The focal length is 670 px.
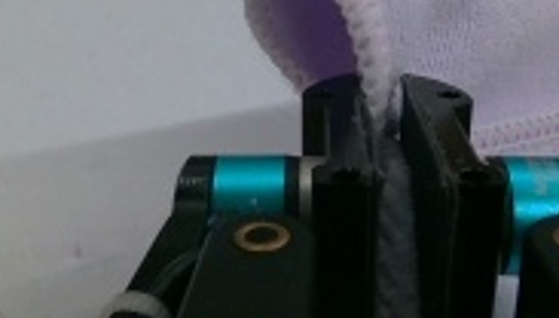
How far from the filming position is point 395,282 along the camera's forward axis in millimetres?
92

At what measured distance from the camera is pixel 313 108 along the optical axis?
0.10m

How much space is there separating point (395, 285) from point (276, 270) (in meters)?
0.03

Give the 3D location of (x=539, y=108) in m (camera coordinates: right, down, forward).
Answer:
(0.071, -0.014, 0.177)

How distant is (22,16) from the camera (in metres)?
0.21

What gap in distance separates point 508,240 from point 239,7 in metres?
0.18

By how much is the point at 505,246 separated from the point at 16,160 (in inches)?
5.58

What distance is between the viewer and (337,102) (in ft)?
0.32

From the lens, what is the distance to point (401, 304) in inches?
3.58

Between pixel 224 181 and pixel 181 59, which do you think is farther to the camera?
pixel 181 59

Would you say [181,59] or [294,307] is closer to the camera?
[294,307]

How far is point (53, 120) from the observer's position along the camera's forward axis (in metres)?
0.19

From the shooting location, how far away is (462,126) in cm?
9.5

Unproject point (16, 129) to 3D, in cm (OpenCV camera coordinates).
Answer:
(-7.2, -0.8, 18.7)

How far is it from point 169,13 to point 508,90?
0.12 metres

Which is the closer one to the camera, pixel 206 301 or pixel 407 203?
pixel 206 301

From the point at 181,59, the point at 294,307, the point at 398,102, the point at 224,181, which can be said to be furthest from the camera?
the point at 181,59

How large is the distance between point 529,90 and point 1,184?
0.467 feet

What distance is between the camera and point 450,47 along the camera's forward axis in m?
0.16

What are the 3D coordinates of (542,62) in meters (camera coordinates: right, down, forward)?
(0.073, -0.027, 0.180)

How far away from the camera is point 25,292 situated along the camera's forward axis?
0.16 meters

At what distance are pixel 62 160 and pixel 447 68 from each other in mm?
106

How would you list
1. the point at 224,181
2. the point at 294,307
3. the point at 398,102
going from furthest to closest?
the point at 398,102 → the point at 224,181 → the point at 294,307
